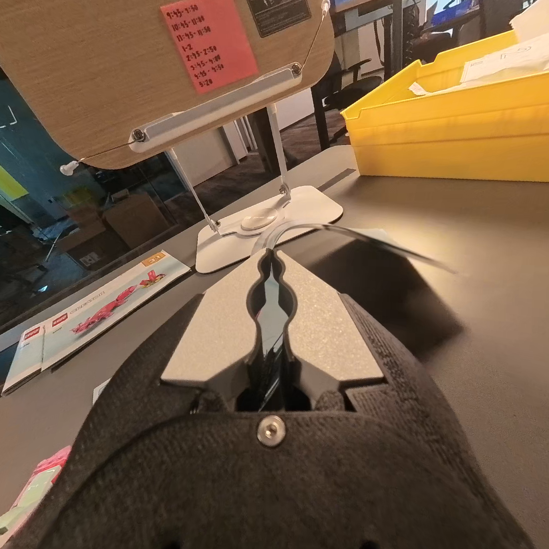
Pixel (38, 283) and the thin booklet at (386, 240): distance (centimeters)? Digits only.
375.5
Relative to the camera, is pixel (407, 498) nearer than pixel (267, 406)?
Yes.
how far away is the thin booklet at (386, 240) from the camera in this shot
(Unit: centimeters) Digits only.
24.5
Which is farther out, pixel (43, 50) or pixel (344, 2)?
pixel (344, 2)
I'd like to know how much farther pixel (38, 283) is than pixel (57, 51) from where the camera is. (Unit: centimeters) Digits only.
245.9
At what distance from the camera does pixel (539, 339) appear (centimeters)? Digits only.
14.0
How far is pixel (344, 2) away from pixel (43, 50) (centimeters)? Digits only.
216.4
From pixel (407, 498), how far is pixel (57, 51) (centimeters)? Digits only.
38.2
